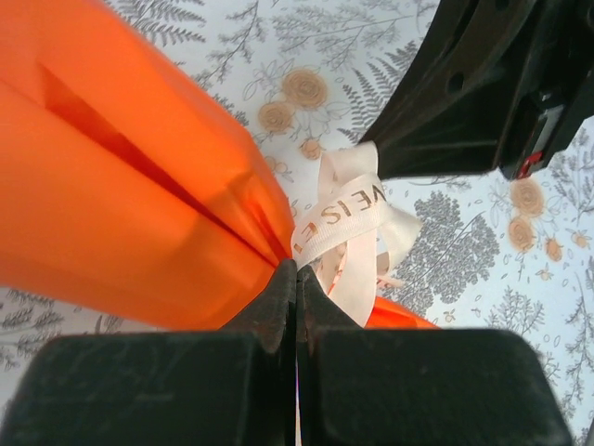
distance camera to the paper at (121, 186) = 17 centimetres
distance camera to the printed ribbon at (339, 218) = 16 centimetres
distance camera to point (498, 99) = 16 centimetres
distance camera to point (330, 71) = 33 centimetres
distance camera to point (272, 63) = 31 centimetres
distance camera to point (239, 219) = 20 centimetres
